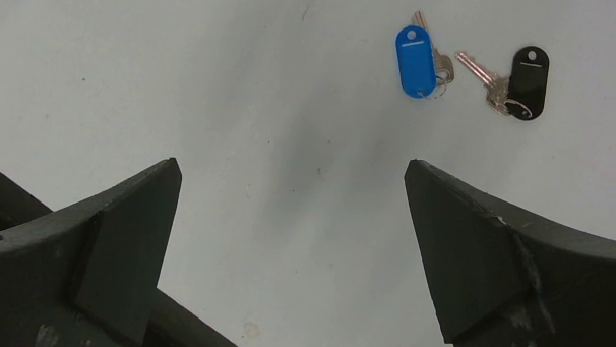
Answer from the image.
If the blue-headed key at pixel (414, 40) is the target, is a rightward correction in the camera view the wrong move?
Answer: No
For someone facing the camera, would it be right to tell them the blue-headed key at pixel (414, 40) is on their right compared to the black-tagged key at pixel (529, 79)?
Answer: Yes
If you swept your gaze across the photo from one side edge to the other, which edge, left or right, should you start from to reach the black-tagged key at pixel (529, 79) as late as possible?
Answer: Left
